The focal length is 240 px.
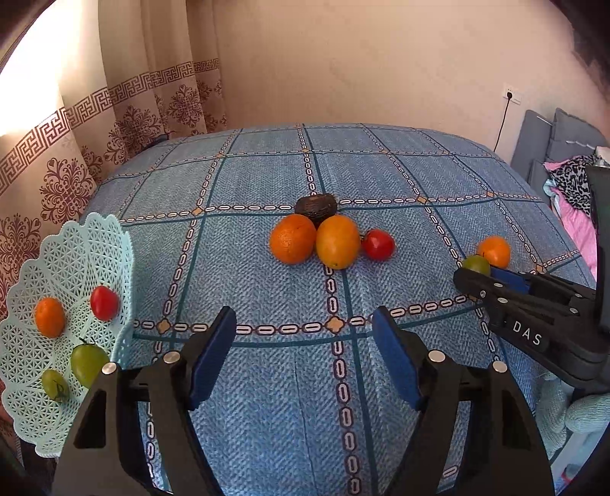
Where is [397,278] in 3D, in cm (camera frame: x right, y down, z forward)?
(7.6, 2.2, 17.6)

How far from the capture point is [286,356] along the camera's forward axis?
13.8 cm

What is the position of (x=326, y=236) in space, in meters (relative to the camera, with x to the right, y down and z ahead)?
(0.018, -0.010, 0.170)

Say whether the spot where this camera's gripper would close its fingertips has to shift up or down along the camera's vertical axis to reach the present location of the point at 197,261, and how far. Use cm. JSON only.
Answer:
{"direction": "up", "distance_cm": 2.5}

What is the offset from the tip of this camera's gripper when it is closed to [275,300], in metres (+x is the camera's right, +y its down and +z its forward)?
(-0.019, 0.001, 0.035)

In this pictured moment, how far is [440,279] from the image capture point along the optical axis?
0.564 ft

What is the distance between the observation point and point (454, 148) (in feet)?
1.143

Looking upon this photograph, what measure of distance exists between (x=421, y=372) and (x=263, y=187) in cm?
23.7

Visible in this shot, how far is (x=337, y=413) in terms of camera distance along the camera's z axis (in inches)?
4.41

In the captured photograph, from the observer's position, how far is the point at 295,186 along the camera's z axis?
25.7 cm

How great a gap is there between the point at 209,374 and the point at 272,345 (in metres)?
0.071

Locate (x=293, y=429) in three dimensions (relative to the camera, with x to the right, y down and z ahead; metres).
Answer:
(-0.005, 0.103, 0.107)

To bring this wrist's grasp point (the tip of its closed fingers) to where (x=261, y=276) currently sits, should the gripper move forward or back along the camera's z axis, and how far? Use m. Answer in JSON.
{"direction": "forward", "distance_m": 0.048}

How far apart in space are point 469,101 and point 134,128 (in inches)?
54.76

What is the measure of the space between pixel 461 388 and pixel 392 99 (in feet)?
3.714

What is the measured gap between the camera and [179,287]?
16.9cm

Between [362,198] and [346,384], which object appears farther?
[362,198]

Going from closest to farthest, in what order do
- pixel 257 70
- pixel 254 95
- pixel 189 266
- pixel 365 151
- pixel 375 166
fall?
pixel 189 266 < pixel 375 166 < pixel 365 151 < pixel 257 70 < pixel 254 95

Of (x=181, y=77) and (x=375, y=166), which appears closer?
(x=375, y=166)

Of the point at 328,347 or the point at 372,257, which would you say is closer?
the point at 328,347

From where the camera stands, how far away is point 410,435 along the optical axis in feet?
0.320

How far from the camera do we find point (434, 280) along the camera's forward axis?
17.1cm

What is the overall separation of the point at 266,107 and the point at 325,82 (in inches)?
11.01

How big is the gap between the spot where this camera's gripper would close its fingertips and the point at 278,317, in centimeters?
3.2

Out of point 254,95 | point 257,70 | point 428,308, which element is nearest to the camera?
point 428,308

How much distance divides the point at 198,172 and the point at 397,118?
3.287 ft

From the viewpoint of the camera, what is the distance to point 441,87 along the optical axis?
76.4cm
